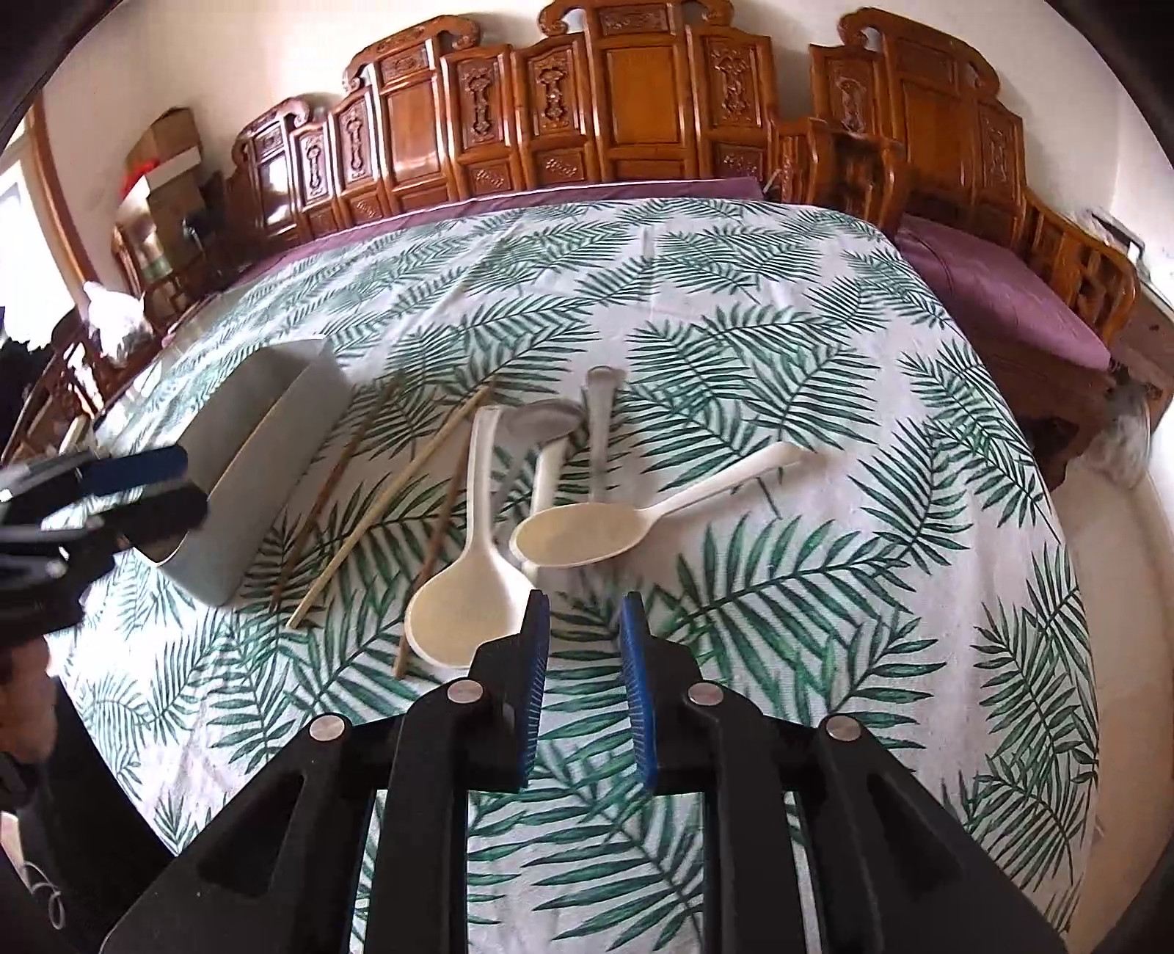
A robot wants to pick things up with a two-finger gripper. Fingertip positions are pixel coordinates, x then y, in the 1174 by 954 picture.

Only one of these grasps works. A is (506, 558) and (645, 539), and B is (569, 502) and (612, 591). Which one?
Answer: B

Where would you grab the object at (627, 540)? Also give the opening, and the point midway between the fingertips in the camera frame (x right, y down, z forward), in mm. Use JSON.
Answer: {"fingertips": [[552, 611], [602, 488]], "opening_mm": 68, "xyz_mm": [-2, 23, 205]}

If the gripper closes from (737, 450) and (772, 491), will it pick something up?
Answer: Yes

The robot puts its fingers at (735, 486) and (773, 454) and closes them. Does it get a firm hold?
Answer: No

